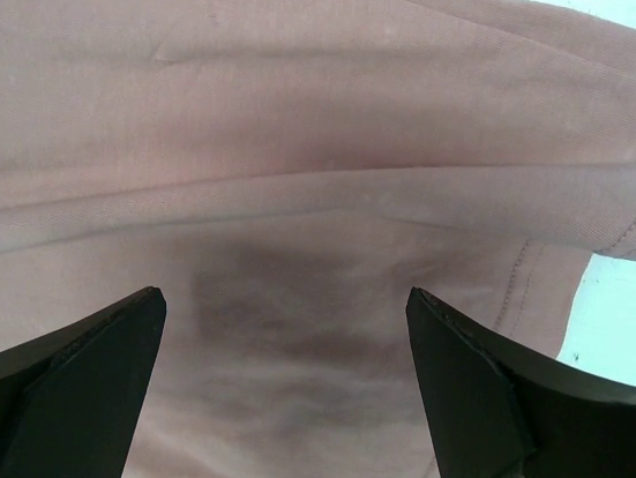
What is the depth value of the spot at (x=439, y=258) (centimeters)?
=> Roughly 16.8 cm.
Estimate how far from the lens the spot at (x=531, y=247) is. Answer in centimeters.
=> Roughly 16.6 cm from the viewpoint.
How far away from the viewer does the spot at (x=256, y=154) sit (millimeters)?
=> About 157 mm from the camera.
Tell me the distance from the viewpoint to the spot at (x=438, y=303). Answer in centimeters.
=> About 12.8 cm from the camera.
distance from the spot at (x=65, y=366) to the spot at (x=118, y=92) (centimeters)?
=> Looks like 10.0 cm.
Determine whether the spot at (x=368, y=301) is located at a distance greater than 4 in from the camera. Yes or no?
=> yes
